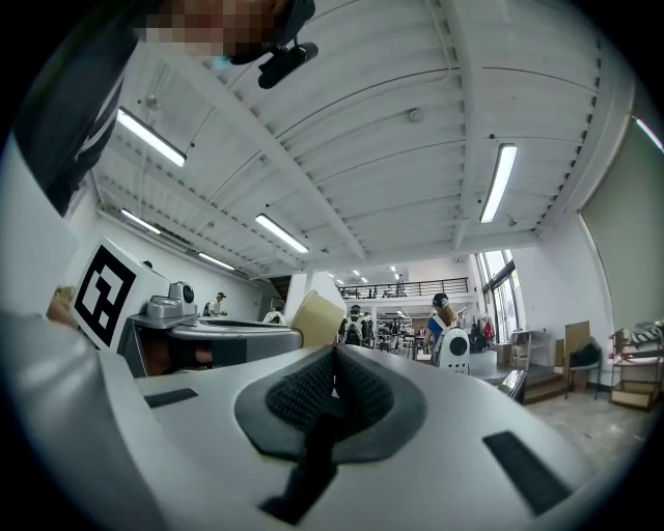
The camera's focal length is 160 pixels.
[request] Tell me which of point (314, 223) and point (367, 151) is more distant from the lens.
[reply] Point (314, 223)
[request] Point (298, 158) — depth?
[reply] About 171 centimetres
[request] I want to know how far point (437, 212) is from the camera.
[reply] About 226 centimetres
